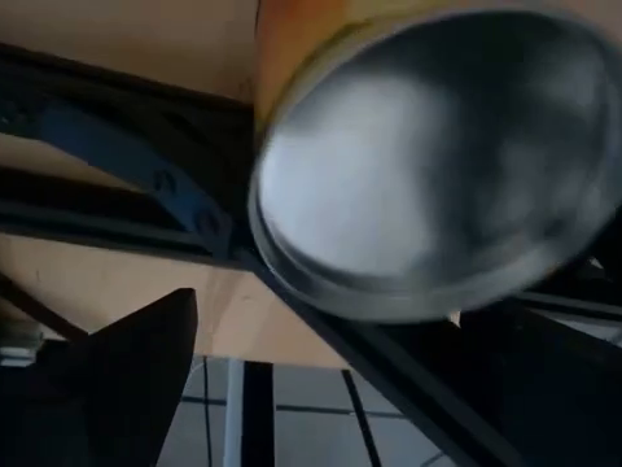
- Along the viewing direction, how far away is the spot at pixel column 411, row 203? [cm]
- 10.1 cm.
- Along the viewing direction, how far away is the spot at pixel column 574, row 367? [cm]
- 7.0 cm.
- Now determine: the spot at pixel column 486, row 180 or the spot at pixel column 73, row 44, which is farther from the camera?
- The spot at pixel column 73, row 44.
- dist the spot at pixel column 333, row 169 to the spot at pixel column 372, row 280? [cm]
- 3.8 cm.
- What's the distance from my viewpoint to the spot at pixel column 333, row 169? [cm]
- 9.2 cm.
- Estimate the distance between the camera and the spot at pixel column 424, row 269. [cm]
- 11.4 cm.
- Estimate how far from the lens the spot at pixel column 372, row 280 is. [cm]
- 11.6 cm.
